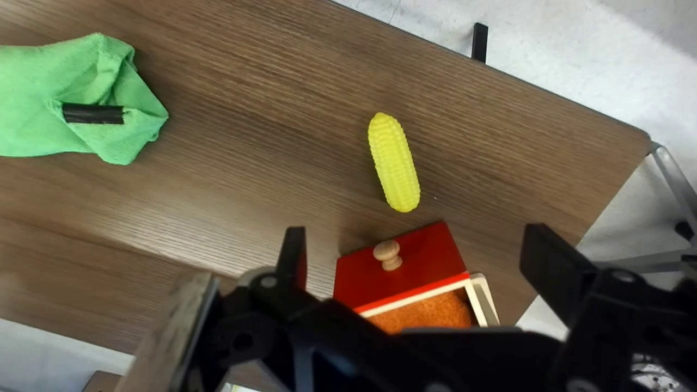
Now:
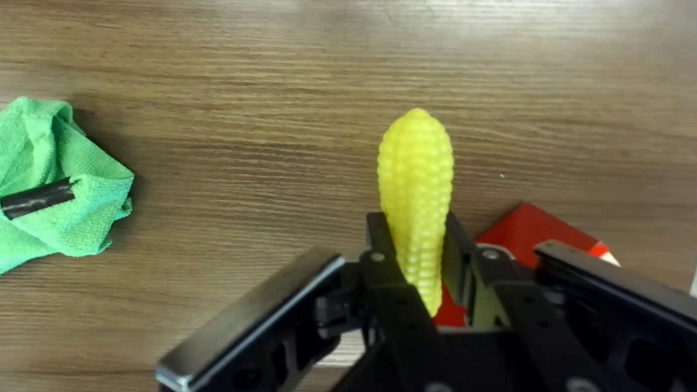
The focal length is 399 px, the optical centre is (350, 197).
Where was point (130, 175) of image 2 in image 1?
[166, 114]
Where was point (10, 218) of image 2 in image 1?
[66, 120]
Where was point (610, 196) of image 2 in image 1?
[502, 233]
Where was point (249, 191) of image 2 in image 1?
[252, 151]
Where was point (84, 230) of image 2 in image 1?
[122, 146]
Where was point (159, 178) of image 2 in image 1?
[186, 120]
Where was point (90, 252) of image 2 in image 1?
[121, 163]
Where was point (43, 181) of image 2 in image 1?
[99, 100]
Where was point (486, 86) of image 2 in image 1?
[445, 134]
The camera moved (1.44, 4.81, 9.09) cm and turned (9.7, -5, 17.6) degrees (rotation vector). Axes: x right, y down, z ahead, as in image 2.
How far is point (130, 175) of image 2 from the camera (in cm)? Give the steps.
Same point in image 1: (166, 114)
Lens distortion: small
Without the rotation = (166, 114) rotated by (-9.7, 5, -17.6) degrees = (202, 235)
Shift in x = 202 - 130 = 72 px
Pixels from centre = 202 - 350 = -148 px
Depth = (focal length * move right - pixels from centre * move ahead) / shift = (399 * 1.44 - (-148) * 9.09) / 72 = (574.56 - (-1345.32)) / 72 = 1919.88 / 72 = 26.7 cm
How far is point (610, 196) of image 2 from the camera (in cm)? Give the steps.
Same point in image 1: (502, 233)
Lens distortion: small
Without the rotation = (502, 233) rotated by (-9.7, 5, -17.6) degrees = (561, 248)
Shift in y = 248 - 196 = 52 px
Pixels from centre = 248 - 197 = 51 px
Depth = (focal length * move down - pixels from centre * move ahead) / shift = (399 * 4.81 - 51 * 9.09) / 52 = (1919.19 - 463.59) / 52 = 1455.6 / 52 = 28.0 cm
